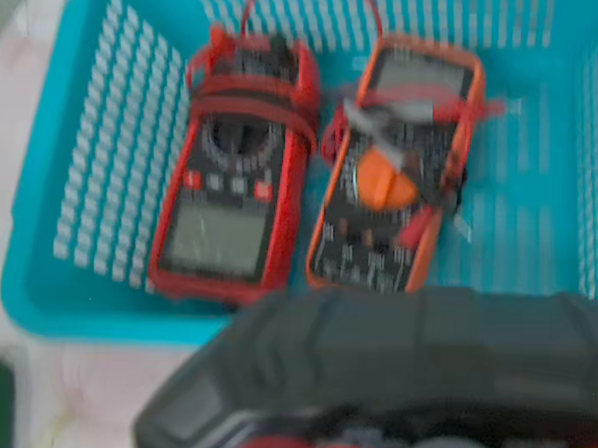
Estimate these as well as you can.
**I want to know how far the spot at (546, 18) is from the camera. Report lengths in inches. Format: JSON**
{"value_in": 15.3}

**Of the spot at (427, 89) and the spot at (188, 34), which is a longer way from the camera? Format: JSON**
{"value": "spot at (188, 34)"}

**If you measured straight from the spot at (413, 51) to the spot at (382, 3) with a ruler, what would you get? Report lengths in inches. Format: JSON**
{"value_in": 1.7}

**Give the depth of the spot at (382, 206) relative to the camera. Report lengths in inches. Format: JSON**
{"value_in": 14.3}

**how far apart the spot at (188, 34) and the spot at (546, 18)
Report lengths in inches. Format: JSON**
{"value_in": 10.2}

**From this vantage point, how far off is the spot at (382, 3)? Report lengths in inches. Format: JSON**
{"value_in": 16.3}

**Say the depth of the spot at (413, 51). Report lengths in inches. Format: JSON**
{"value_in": 15.5}

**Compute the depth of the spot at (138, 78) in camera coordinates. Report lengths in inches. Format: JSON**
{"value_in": 17.1}

